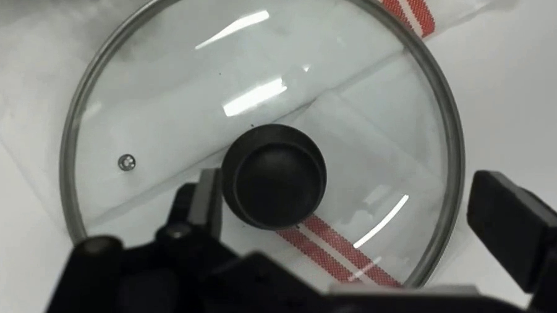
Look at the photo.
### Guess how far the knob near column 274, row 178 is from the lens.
approx. 22.5 cm

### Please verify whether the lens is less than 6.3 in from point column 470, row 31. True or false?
false

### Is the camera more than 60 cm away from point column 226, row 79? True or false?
false

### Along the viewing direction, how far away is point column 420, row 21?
approx. 30.2 cm

